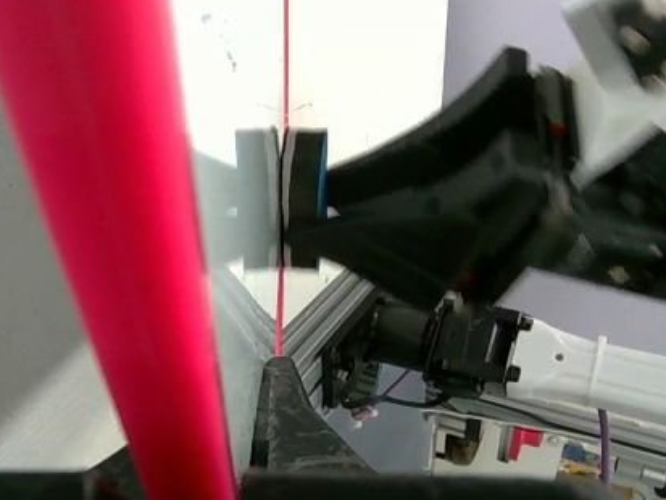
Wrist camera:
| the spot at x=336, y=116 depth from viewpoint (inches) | 20 |
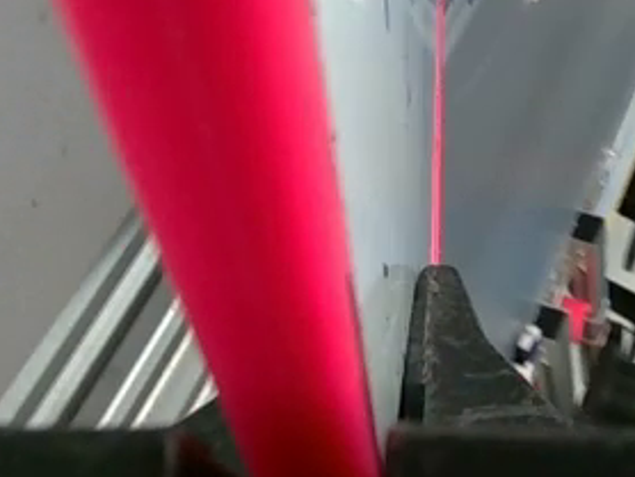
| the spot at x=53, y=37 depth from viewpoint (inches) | 9 |
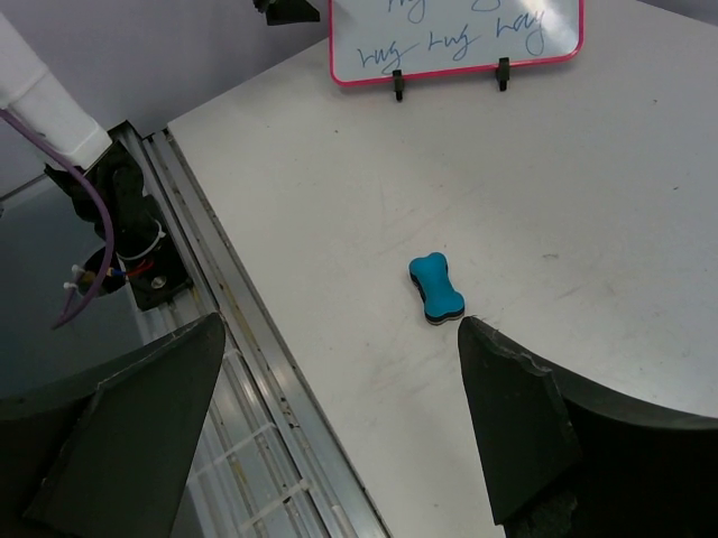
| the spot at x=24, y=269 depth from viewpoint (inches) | 24 |
